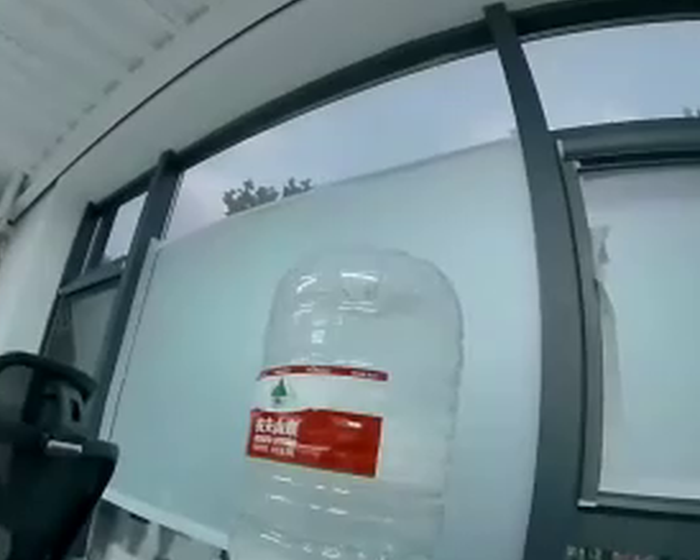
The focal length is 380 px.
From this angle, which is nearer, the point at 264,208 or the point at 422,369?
the point at 422,369

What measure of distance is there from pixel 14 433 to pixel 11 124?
2.40 metres

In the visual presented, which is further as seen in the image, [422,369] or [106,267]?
[106,267]

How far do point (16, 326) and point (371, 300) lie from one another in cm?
229.3

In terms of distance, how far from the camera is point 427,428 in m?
0.36

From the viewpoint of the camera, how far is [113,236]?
207.4 cm

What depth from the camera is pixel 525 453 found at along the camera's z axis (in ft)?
2.40

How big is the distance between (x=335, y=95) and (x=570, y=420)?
1.39m

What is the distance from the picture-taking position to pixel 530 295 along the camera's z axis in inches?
34.93

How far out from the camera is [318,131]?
5.090ft

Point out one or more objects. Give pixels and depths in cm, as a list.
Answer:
- bottle (348, 418): 33.5 cm

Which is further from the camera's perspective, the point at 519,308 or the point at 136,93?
the point at 136,93

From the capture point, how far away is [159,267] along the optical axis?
1.62 meters

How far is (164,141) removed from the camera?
1.90 metres

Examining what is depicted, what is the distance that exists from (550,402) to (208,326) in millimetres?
1064

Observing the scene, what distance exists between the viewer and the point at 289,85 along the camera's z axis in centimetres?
166.6

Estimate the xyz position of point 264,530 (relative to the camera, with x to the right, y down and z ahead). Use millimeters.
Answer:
(-72, 238, 314)

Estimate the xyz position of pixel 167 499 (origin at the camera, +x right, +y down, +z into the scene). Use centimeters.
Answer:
(-58.4, 72.0, 103.8)
